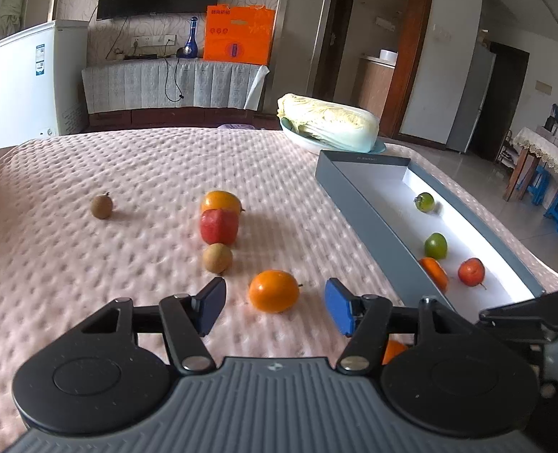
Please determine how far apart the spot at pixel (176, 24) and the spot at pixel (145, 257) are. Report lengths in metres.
2.04
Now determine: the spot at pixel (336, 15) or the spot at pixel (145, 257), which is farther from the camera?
spot at pixel (336, 15)
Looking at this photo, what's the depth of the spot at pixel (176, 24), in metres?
1.43
